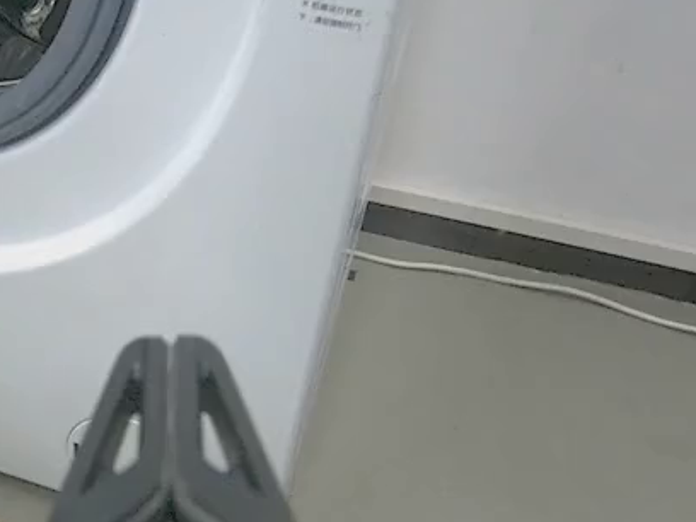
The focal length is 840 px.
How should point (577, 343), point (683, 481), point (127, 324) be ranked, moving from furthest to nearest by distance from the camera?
1. point (577, 343)
2. point (683, 481)
3. point (127, 324)

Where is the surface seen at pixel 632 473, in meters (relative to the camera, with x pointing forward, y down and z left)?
(0.840, 0.197, -0.257)

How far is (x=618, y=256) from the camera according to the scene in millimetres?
1052

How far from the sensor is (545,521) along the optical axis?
0.77m

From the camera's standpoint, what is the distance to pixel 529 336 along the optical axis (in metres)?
0.98

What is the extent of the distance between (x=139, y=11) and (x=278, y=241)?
0.14 meters

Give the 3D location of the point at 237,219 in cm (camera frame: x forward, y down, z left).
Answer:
(46.6, -2.4, 6.1)

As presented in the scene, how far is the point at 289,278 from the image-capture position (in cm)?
48.2

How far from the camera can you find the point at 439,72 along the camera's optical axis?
0.96 meters

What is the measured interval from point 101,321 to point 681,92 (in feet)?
2.21

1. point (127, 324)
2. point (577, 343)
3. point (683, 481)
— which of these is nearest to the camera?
point (127, 324)

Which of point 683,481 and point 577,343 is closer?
point 683,481

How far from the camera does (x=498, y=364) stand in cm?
94.0

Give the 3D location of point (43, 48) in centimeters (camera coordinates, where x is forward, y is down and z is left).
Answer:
(49.4, -13.2, 18.4)

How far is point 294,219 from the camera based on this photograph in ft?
1.51

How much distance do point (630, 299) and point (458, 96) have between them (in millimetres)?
316

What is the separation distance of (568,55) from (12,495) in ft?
2.29

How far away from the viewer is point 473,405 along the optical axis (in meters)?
0.88

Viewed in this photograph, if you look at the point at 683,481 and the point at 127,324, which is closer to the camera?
the point at 127,324

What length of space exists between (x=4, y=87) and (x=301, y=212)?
0.665 feet

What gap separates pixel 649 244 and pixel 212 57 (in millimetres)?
729

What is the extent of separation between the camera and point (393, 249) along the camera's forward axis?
1077 millimetres
